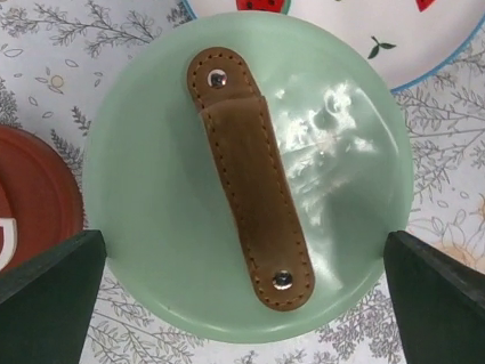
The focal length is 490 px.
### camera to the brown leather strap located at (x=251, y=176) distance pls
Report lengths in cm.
13.5

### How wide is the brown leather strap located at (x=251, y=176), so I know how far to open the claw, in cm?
1.8

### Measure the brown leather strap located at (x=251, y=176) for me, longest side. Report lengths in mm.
78

